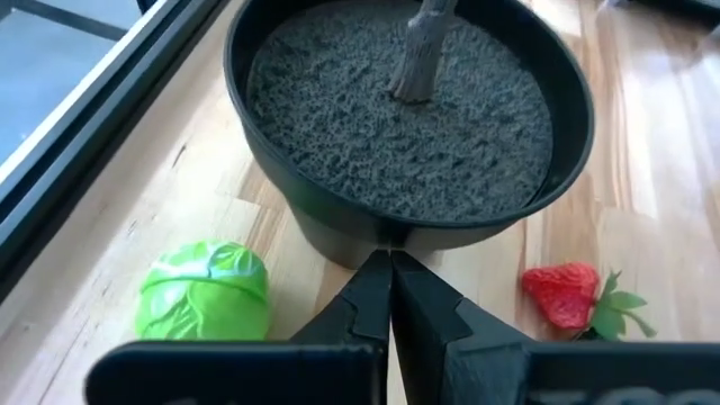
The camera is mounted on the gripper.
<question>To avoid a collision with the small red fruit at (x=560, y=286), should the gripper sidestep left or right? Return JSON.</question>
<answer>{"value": "left"}</answer>
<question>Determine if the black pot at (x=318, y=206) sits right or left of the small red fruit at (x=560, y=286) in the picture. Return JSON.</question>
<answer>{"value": "left"}</answer>
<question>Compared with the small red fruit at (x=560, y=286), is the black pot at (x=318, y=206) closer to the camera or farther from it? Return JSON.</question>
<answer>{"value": "closer"}</answer>
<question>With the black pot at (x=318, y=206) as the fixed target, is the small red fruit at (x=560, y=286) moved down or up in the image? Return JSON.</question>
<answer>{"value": "up"}</answer>
